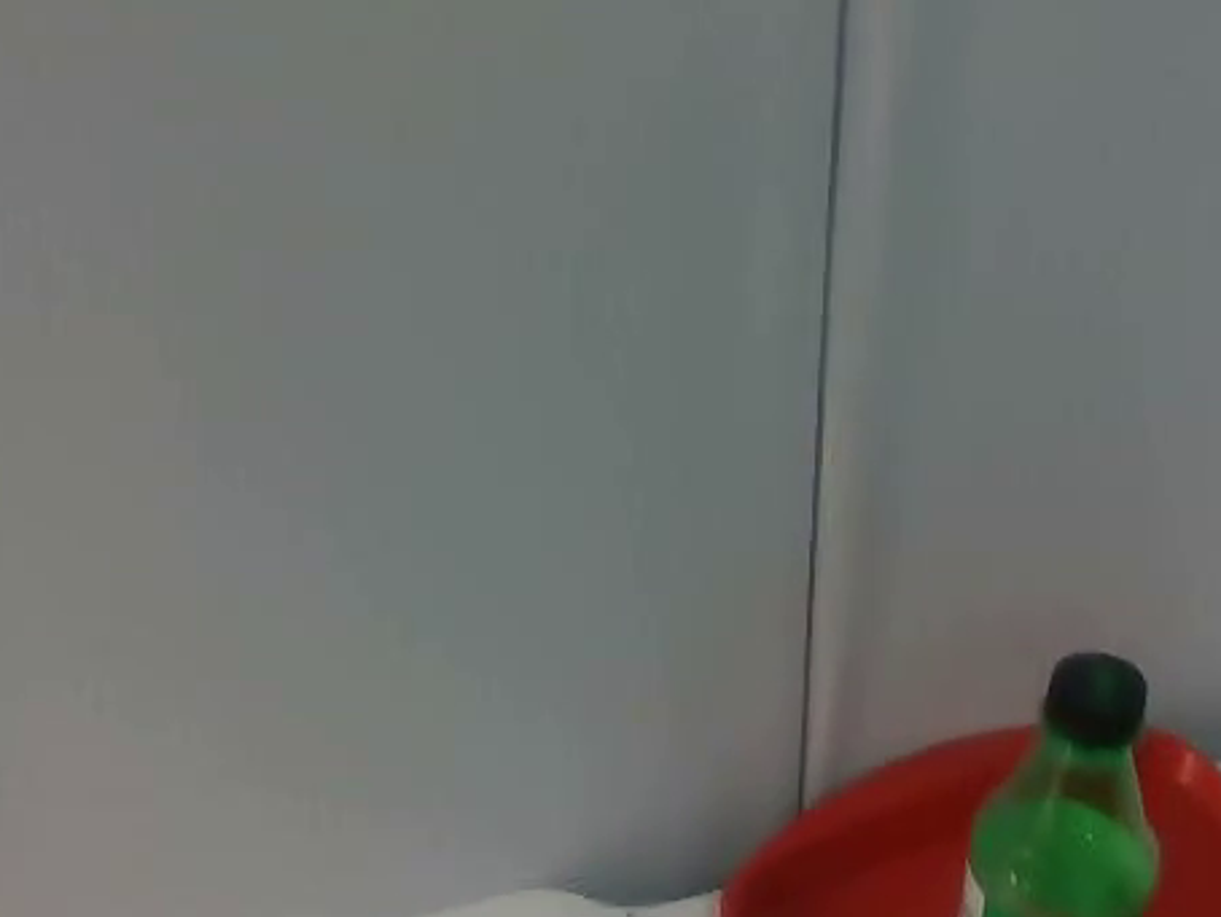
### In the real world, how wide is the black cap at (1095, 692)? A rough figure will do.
3 centimeters.

